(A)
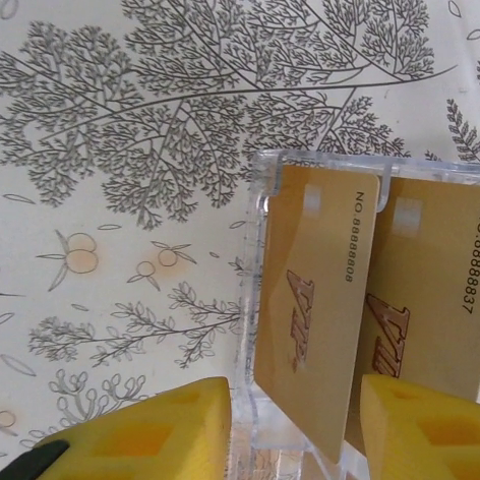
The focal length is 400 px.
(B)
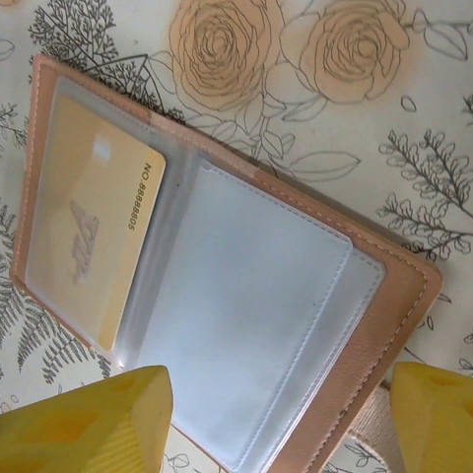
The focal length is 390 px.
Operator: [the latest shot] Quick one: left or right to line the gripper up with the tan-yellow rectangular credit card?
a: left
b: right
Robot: a
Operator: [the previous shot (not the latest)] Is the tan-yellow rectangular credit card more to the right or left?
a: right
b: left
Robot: a
